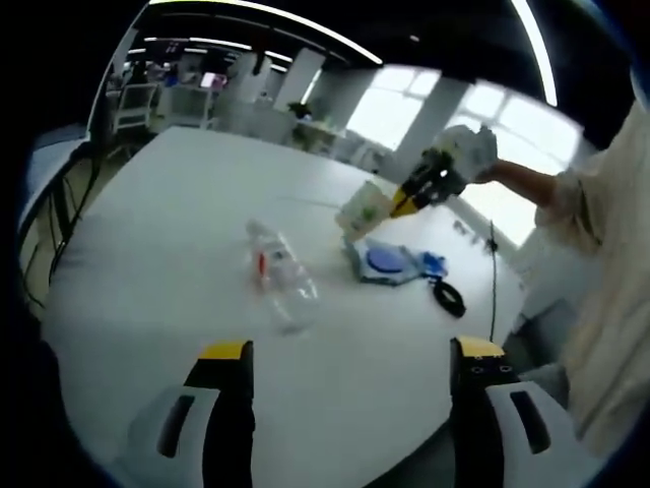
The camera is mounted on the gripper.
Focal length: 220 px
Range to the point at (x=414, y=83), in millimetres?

Approximately 2745 millimetres

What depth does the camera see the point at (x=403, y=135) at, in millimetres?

Approximately 3008 millimetres

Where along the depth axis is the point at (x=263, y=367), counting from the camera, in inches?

Approximately 7.6 inches

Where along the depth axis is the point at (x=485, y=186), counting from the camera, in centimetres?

Approximately 208.6 centimetres

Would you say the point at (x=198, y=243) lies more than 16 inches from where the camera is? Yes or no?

No

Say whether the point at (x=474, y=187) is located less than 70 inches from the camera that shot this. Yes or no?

No

